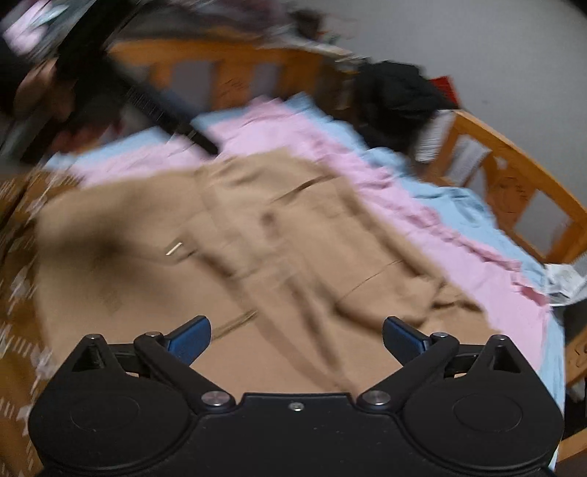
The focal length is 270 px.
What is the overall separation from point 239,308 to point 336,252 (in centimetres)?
14.1

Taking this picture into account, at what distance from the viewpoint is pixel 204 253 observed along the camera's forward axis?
320mm

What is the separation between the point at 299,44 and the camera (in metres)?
0.640

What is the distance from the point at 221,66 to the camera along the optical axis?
0.608 metres

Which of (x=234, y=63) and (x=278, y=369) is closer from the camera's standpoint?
(x=278, y=369)

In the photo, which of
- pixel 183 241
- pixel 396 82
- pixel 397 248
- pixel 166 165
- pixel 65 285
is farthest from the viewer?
pixel 396 82

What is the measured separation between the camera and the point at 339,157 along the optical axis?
0.625 m

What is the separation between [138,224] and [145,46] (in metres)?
0.463

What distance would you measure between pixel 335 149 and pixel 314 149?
56mm

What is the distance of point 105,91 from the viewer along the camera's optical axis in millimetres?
150

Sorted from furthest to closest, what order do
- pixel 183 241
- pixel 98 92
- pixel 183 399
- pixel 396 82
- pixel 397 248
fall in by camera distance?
1. pixel 396 82
2. pixel 397 248
3. pixel 183 241
4. pixel 98 92
5. pixel 183 399

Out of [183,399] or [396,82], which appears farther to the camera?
[396,82]

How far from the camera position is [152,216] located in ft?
1.098

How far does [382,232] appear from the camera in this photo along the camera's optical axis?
387 mm

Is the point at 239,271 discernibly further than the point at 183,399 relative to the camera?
Yes

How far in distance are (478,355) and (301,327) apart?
0.773 feet

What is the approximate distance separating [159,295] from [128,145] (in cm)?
43.8

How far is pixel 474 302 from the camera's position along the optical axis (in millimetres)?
371

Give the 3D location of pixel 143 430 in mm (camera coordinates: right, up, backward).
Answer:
(-31, -36, -40)

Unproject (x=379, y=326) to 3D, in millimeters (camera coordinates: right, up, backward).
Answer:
(94, -81, -290)

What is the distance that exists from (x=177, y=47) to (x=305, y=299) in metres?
0.647

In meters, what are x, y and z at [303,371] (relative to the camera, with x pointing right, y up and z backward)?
(0.008, -0.118, -0.258)

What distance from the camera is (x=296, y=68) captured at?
785mm
